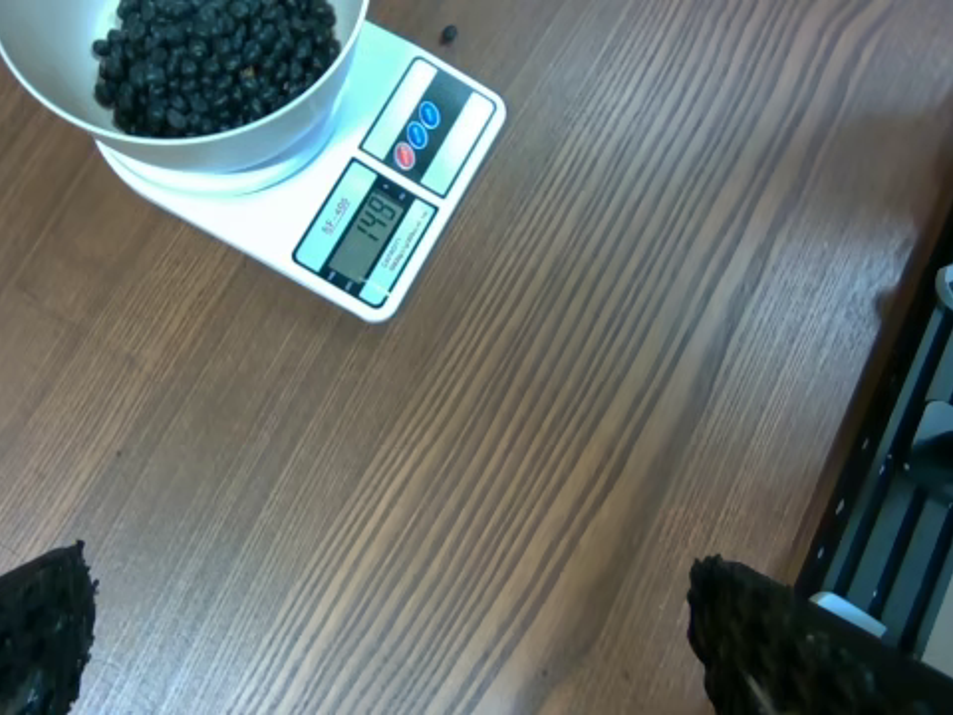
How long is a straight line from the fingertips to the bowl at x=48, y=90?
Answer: 0.282 metres.
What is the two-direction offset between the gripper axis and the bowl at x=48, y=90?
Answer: Left 0.155 metres, up 0.055 metres.
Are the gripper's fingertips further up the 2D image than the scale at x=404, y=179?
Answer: No.
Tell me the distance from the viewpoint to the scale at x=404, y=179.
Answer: 0.355 metres.
